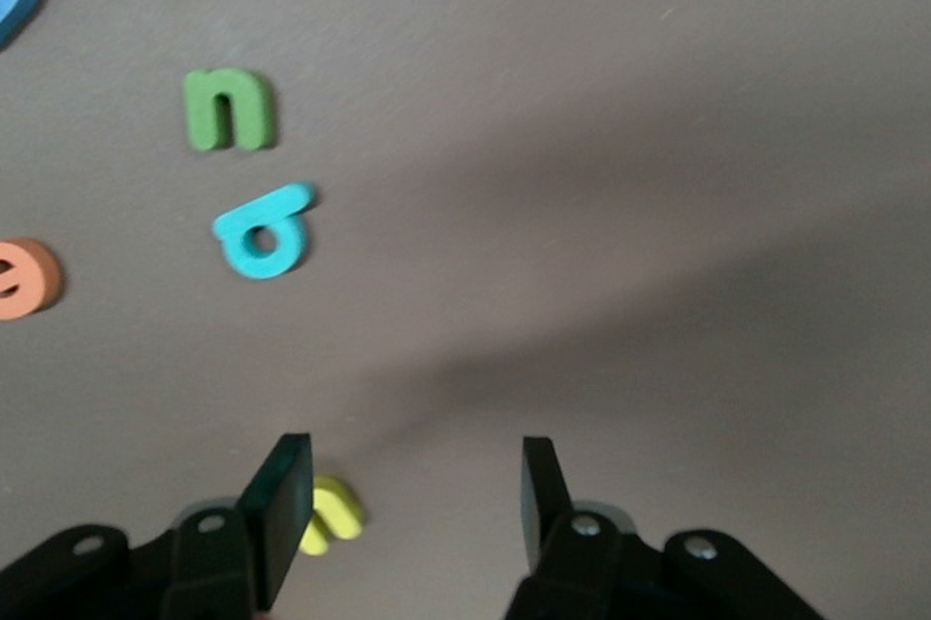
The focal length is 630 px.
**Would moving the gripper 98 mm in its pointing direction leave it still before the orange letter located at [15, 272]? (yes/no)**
no

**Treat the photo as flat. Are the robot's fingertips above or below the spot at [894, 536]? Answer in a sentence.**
In the photo, the robot's fingertips are above the spot at [894, 536].

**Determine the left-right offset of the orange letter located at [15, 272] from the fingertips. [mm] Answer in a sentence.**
To line the gripper up with the orange letter located at [15, 272], it needs to move 133 mm left.

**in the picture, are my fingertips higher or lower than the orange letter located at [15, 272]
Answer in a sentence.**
The fingertips are lower in the picture.

